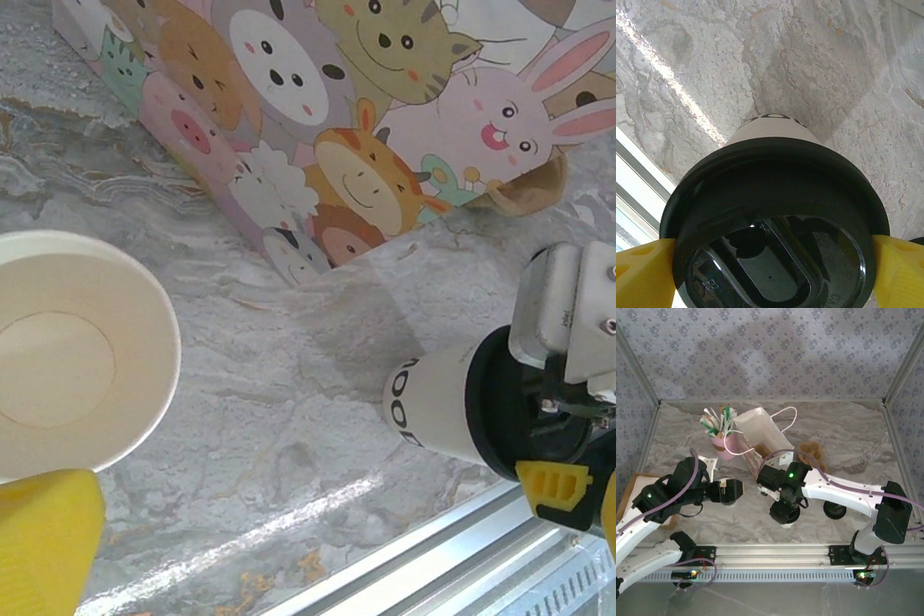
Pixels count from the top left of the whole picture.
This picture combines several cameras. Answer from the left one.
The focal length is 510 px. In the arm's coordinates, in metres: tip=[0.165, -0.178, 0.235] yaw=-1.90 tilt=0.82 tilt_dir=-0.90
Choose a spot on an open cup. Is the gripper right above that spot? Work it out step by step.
Open cup: at (48, 353)
Where the gripper would land: (155, 446)
Offset right in the image ≈ -0.058 m
Offset up in the image ≈ 0.048 m
Image right, in the arm's axes = (cos(yaw), sin(yaw)) = (cos(-1.90), sin(-1.90)) = (-0.323, -0.946)
Image up, in the arm's axes = (-sin(yaw), cos(yaw)) = (0.946, -0.323)
Move = offset right × image right + offset up × image up = -0.058 × (-0.323, -0.946) + 0.048 × (0.946, -0.323) = (0.064, 0.039) m
New position = tip + move = (0.165, -0.178) + (0.064, 0.039) = (0.229, -0.139) m
Distance to move = √(0.064² + 0.039²) = 0.075 m
Lined up (within 0.02 m)? 0.075 ≥ 0.02, so no
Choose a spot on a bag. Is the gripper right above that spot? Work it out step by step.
Bag: at (352, 116)
Where the gripper would land: (155, 446)
Offset right in the image ≈ 0.038 m
Offset up in the image ≈ 0.129 m
Image right, in the arm's axes = (cos(yaw), sin(yaw)) = (cos(-1.90), sin(-1.90)) = (-0.323, -0.946)
Image up, in the arm's axes = (-sin(yaw), cos(yaw)) = (0.946, -0.323)
Move = offset right × image right + offset up × image up = 0.038 × (-0.323, -0.946) + 0.129 × (0.946, -0.323) = (0.110, -0.078) m
New position = tip + move = (0.165, -0.178) + (0.110, -0.078) = (0.275, -0.256) m
Distance to move = √(0.110² + (-0.078)²) = 0.135 m
Lined up (within 0.02 m)? 0.135 ≥ 0.02, so no
